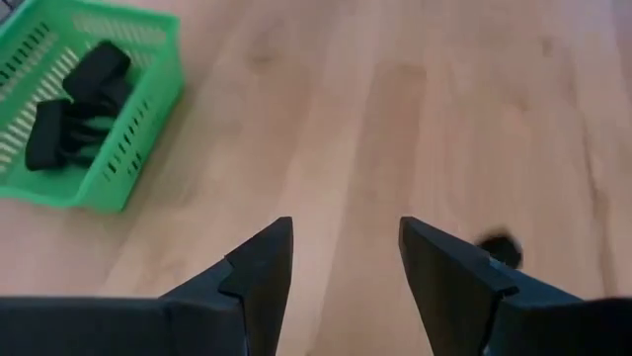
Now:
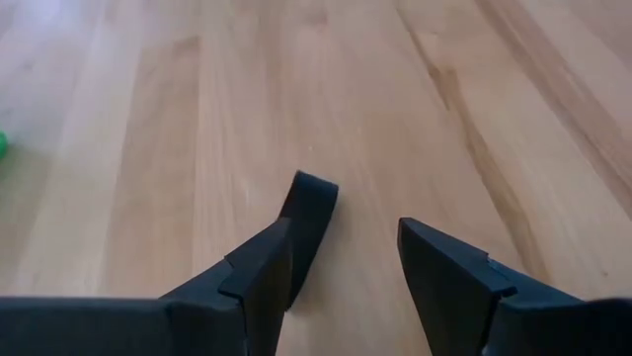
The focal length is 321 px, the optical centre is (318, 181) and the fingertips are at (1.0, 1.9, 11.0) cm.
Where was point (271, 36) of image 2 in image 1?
[482, 99]
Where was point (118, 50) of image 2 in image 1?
[356, 51]
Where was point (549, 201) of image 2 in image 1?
out of view
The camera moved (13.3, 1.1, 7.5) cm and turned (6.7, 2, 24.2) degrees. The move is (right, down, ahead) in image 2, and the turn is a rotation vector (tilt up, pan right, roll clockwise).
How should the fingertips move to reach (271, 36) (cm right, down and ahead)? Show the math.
Same point in image 1: (482, 99)
Lens distortion: small
Without the rotation = (482, 99) rotated by (-6.7, -2, -24.2) degrees = (425, 84)
Parallax in x = 425 - 271 = 154 px
Pixels from centre = 425 - 318 = 107 px
Depth = (focal length * move right - pixels from centre * move ahead) / parallax = (321 * 13.3 - 107 * 7.5) / 154 = (4269.3 - 802.5) / 154 = 3466.8 / 154 = 22.5 cm
Right of the camera = (x - centre x) * depth / focal length = (271 - 318) * 22.5 / 321 = -3.3 cm
Down from the camera = (y - centre y) * depth / focal length = (36 - 181) * 22.5 / 321 = -10.2 cm
Offset = (right, down, depth) - fingertips = (-3.3, -10.2, 22.5) - (1.0, 1.9, 11.0) = (-4.3, -12.1, 11.5) cm
Between the fingers? no
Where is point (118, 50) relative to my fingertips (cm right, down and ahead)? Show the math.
Same point in image 1: (356, 51)
Lens distortion: small
Without the rotation = (356, 51) rotated by (-6.7, -2, -24.2) degrees = (297, 90)
Parallax in x = 297 - 118 = 179 px
Pixels from centre = 297 - 318 = -21 px
Depth = (focal length * move right - pixels from centre * move ahead) / parallax = (321 * 13.3 - (-21) * 7.5) / 179 = (4269.3 - (-157.5)) / 179 = 4426.8 / 179 = 24.7 cm
Right of the camera ~ -15.7 cm
Down from the camera ~ -10.1 cm
Offset = (right, down, depth) - fingertips = (-15.7, -10.1, 24.7) - (1.0, 1.9, 11.0) = (-16.7, -12.0, 13.7) cm
Between the fingers? no
